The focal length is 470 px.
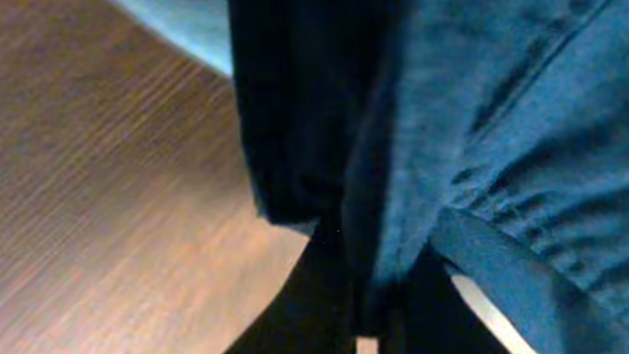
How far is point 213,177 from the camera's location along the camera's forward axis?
11.1cm

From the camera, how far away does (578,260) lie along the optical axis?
13.3 centimetres

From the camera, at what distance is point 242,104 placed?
0.106 meters

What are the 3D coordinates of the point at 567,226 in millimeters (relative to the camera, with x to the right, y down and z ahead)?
(72, 14, 129)

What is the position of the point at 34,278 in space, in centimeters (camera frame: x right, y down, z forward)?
(-5.9, 2.1, 10.8)

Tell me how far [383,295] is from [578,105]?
0.273ft

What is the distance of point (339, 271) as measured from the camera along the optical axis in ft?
0.242

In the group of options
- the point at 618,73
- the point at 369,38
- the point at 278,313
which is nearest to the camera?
the point at 278,313

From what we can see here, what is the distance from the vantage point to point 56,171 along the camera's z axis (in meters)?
0.102

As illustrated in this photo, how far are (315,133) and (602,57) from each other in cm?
7.9

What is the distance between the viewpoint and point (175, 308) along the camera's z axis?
0.394 ft

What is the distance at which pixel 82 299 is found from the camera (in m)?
0.113

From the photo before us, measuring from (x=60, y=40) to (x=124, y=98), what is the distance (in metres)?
0.015

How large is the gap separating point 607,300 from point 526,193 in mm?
49

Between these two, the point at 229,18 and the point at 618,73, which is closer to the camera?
the point at 229,18

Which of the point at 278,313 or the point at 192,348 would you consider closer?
the point at 278,313

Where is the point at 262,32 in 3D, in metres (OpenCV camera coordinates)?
(-0.011, -0.031, 0.101)

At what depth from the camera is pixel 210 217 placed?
11.4cm

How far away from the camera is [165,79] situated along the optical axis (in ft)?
0.331

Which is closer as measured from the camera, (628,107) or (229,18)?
(229,18)

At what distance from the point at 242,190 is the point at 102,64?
0.129 ft

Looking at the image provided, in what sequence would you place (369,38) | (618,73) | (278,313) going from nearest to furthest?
(278,313) < (369,38) < (618,73)

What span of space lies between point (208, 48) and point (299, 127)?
25mm
